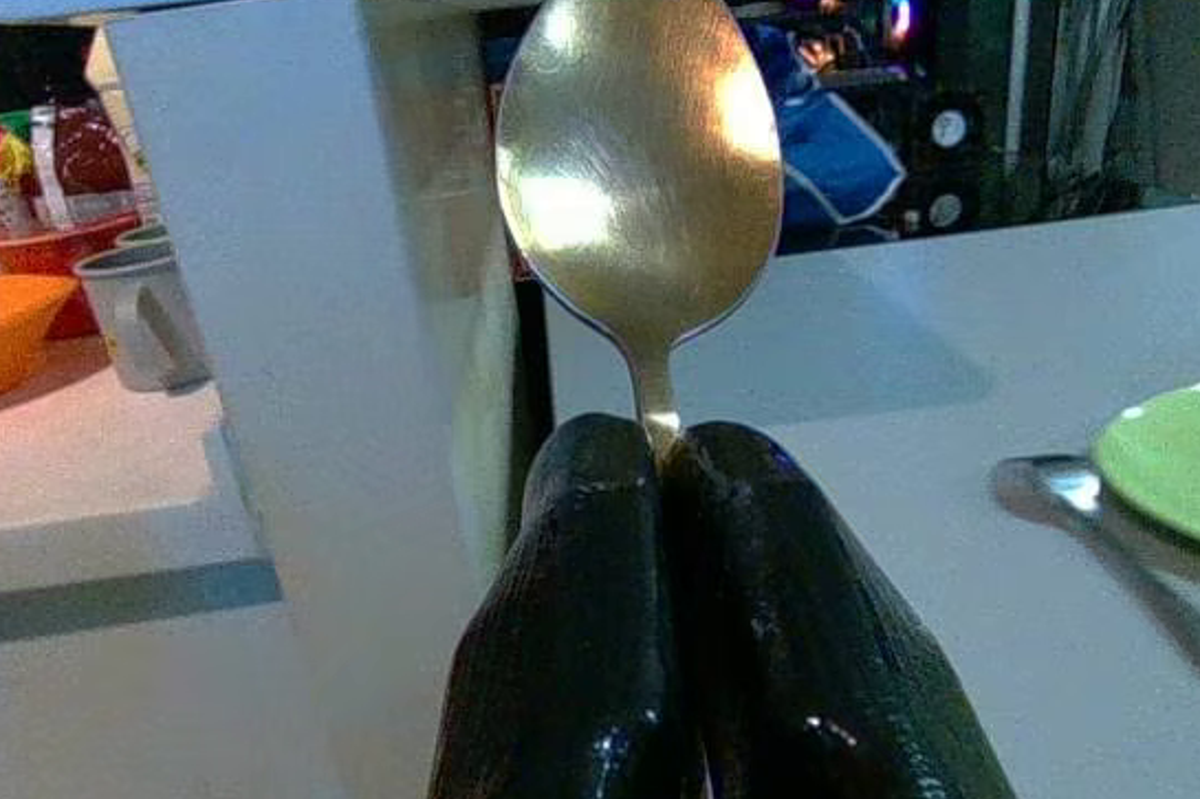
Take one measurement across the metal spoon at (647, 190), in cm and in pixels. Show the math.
Actual span ≈ 4.0 cm
Edges: (531, 272), (771, 104)
Span in pixels = √((771 − 531)² + (272 − 104)²) = 293 px
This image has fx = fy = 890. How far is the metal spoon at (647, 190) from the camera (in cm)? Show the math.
Depth = focal length × actual span / span in pixels = 890 × 4.0 / 293 = 12.2 cm
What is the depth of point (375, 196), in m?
0.334
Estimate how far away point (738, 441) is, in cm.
9.1
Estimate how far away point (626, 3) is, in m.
0.121
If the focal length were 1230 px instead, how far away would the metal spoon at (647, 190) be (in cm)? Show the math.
Depth = focal length × actual span / span in pixels = 1230 × 4.0 / 293 = 16.8 cm
